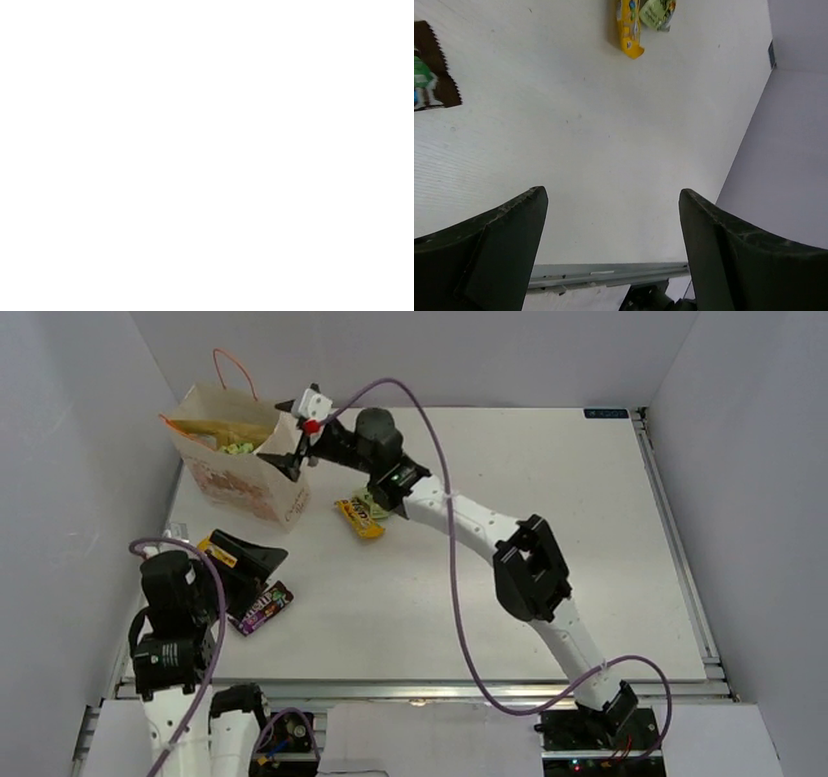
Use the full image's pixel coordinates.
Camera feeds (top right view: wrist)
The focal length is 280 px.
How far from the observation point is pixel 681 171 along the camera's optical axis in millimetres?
603

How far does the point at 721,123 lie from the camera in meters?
0.69

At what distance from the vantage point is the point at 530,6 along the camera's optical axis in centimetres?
25.9

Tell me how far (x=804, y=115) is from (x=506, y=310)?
975 mm

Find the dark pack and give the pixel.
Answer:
(424, 76)

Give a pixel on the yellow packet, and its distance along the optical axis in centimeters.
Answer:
[628, 21], 31.5 centimeters

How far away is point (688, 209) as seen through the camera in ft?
0.41

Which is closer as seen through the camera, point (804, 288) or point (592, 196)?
point (804, 288)

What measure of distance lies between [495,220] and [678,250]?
720 mm

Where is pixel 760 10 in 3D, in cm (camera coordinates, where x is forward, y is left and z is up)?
(66.3, -33.7, 35.0)

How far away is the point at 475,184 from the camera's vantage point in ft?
0.88

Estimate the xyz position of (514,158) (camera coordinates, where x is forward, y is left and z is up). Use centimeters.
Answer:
(29.4, 11.4, -0.3)

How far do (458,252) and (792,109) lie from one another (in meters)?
1.00

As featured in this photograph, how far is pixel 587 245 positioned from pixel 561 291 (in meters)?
0.08

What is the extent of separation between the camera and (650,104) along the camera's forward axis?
0.45 meters

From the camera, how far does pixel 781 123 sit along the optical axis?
868mm

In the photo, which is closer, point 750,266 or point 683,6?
point 750,266

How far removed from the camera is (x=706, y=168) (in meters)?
0.71
